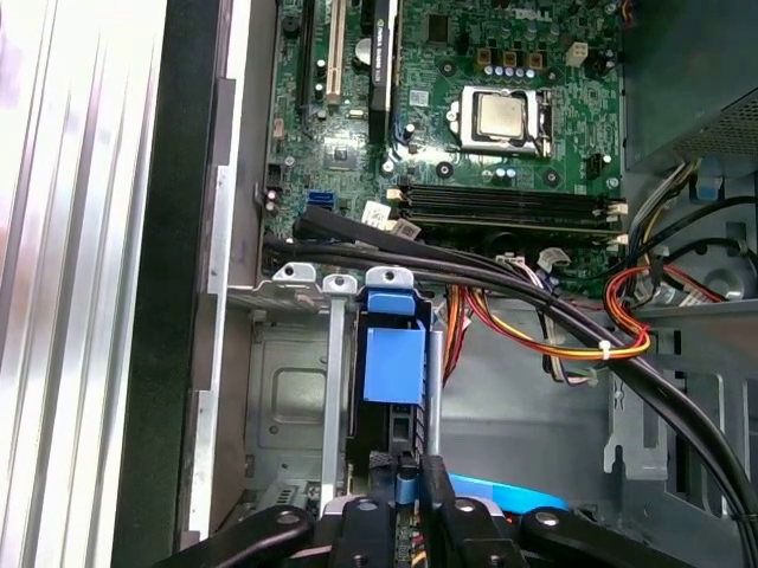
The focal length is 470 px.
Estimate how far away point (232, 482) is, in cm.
26.9
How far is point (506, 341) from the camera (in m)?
0.33
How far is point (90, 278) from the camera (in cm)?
32.1
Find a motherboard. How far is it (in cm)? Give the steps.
Location: (451, 123)
Edge pixels: (269, 137), (621, 137)
Apparent span = 621 − 269 = 352 px
Real span ≈ 24.7 cm
Depth = focal length × real span ÷ apparent span = 470 × 24.7 ÷ 352 = 33.0 cm
